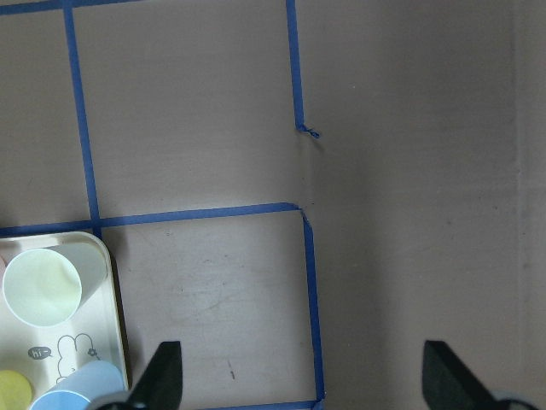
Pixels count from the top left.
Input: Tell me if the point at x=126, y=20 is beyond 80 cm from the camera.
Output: no
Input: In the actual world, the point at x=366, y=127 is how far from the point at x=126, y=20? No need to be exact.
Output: 28 cm or so.
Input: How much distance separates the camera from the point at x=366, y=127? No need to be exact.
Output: Approximately 43 cm.
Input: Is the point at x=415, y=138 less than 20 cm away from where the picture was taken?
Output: no
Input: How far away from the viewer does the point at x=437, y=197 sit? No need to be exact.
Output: Approximately 44 cm.
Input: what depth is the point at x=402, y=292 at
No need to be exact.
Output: It's roughly 45 cm from the lens.
